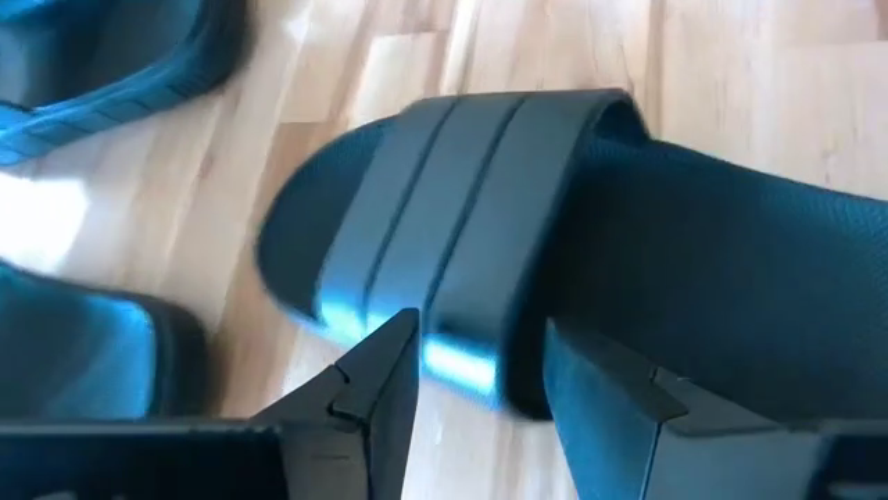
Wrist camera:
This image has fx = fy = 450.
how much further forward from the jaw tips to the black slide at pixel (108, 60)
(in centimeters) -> 22.4 centimetres
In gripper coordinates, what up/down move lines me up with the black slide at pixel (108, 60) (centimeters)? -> 7.6 centimetres up
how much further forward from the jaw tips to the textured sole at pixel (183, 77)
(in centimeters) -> 16.8 centimetres
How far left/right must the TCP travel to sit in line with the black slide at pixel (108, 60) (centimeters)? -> 23.6 centimetres left
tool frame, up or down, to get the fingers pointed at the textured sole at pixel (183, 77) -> up
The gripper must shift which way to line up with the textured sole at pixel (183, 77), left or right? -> left
